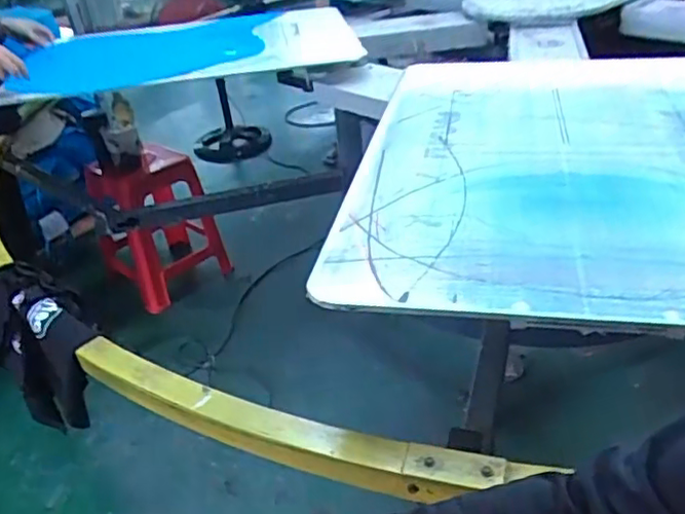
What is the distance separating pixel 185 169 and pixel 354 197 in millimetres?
1341

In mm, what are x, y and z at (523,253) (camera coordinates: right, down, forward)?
(204, -4, 709)

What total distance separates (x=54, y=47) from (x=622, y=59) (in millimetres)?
1433

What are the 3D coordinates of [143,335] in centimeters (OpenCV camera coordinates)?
(-61.7, 24.4, 197.3)

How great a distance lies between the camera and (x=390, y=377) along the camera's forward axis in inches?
66.03

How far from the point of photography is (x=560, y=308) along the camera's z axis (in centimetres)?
62.6

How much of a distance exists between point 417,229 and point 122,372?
417 millimetres

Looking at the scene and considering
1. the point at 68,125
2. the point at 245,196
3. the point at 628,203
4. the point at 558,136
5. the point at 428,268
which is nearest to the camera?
the point at 428,268

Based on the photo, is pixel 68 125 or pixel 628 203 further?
pixel 68 125

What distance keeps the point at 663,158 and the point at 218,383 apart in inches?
52.70

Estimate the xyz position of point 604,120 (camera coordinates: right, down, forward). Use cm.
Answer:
(42.3, -22.0, 101.4)

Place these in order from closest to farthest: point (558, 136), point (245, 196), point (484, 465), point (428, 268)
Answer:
point (484, 465), point (428, 268), point (558, 136), point (245, 196)

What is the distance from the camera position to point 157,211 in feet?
5.995

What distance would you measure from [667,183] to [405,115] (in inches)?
17.92

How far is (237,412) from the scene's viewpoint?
0.735 meters

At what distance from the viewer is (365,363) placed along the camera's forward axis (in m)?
1.731

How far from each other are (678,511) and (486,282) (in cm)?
36.6

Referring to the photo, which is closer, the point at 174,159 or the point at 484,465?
the point at 484,465

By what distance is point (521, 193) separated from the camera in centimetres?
82.7

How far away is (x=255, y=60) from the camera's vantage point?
59.09 inches

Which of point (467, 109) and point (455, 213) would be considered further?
point (467, 109)

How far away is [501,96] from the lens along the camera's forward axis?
3.727 feet

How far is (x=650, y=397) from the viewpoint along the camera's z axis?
5.573 feet
